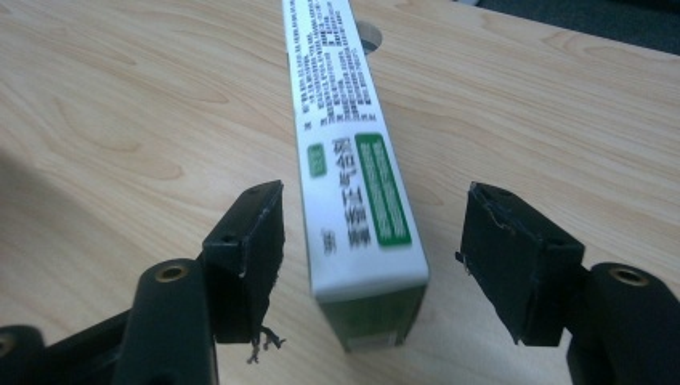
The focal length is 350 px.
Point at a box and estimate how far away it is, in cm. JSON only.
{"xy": [369, 271], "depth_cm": 7.8}
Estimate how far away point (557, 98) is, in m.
0.23
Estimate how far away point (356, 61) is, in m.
0.12
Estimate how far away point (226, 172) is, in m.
0.21
